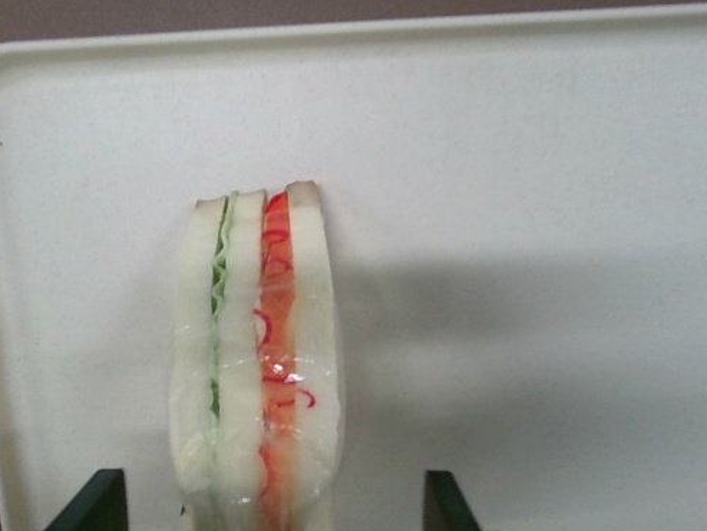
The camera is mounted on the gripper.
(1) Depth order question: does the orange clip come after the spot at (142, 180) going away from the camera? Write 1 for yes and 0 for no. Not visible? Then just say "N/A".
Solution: N/A
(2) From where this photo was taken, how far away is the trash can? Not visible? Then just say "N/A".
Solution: N/A
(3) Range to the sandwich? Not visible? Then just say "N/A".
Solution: 14.9 centimetres
